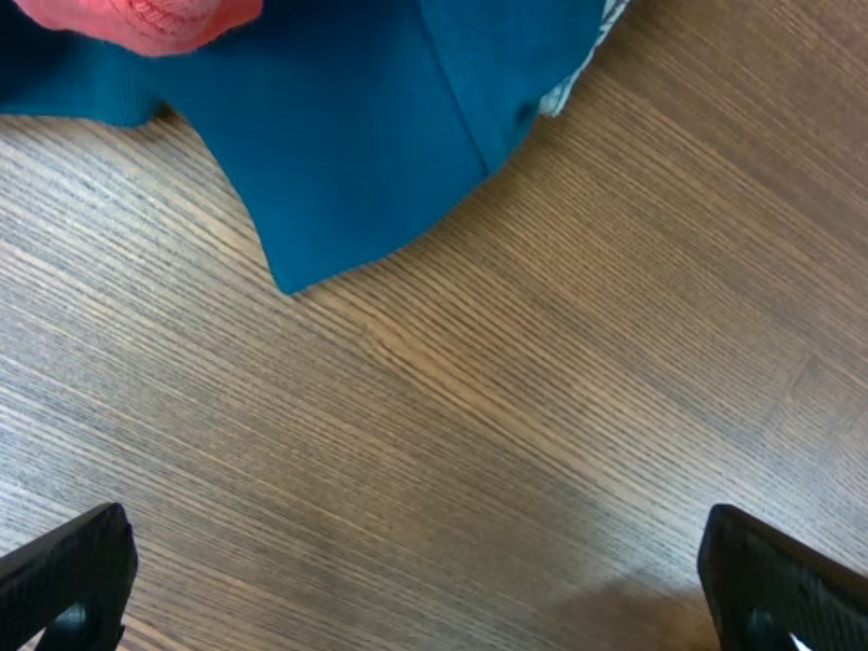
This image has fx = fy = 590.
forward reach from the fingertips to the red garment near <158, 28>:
0.044 m.
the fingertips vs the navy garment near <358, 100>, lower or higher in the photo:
Lower.
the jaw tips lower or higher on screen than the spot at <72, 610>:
Higher.
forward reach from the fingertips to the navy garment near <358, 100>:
0.081 m.
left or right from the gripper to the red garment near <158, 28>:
Left.
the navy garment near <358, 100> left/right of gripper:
Left.
